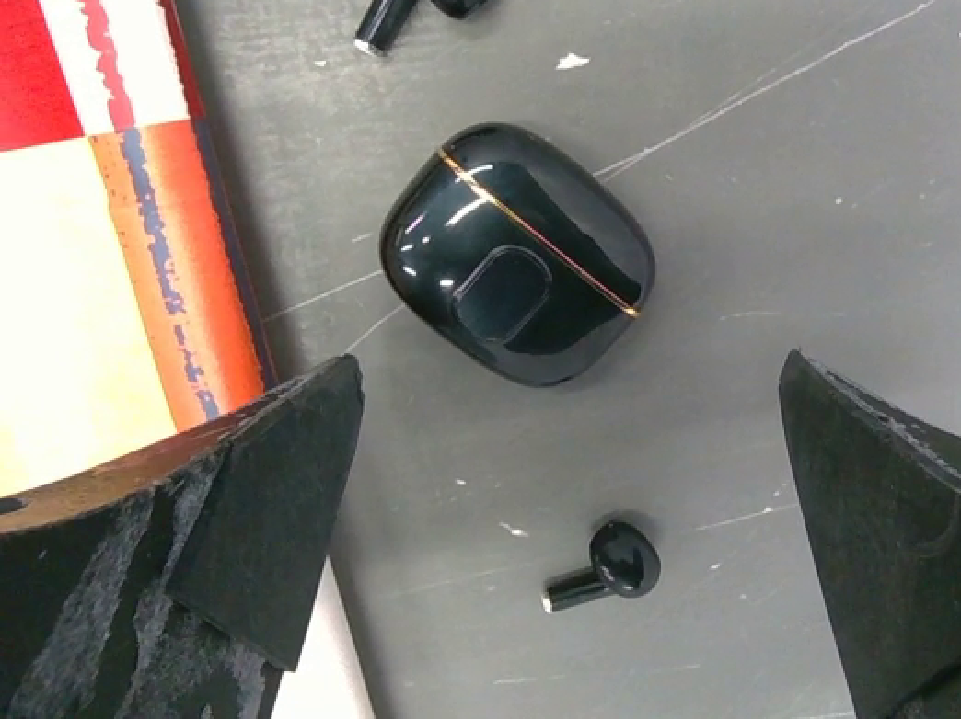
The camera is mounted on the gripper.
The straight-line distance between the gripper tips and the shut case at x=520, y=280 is 2.4 cm.
